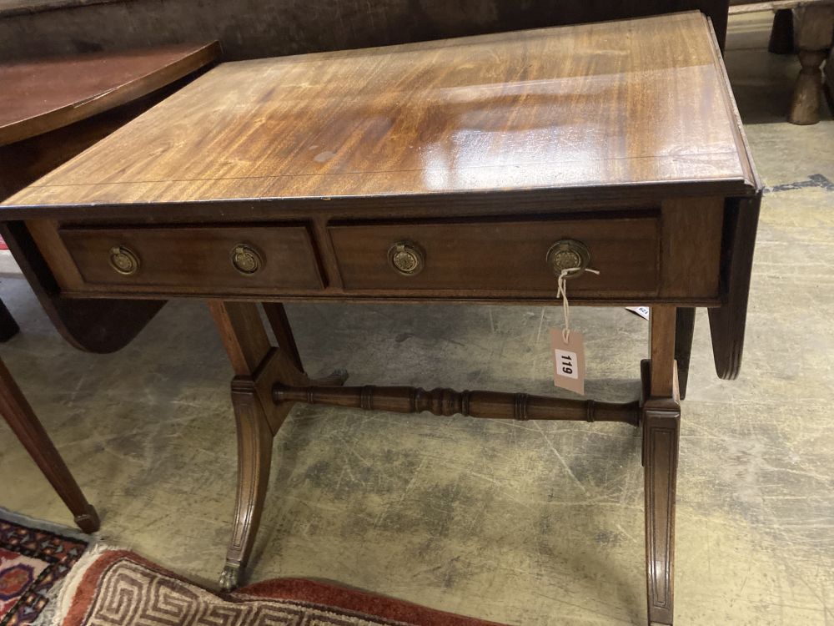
the auction lot tag seen at <568, 360> overall length (meters):
0.081
width of the turned wooden rail in scene (meters):
0.036
larger physical object the turned wooden rail or the drawer front seen at <499, 254>:
turned wooden rail
breadth of the auction lot tag seen at <568, 360> (meters):
0.039
camera-to-string on tag seen at <565, 297> distance (meters):
1.051
